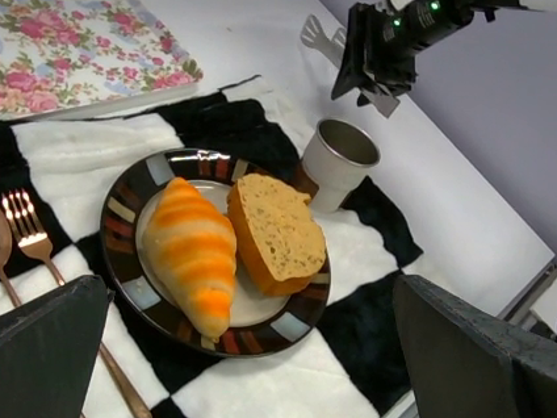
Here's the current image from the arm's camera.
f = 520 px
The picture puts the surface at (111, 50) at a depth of twenty-four inches.
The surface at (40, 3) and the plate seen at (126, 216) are thirteen inches apart.
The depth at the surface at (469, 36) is thirty-three inches.
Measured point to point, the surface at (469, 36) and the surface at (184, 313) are twenty-six inches apart.
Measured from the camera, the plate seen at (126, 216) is eighteen inches away.
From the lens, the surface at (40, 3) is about twenty-four inches away.
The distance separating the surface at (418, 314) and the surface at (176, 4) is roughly twenty-eight inches.
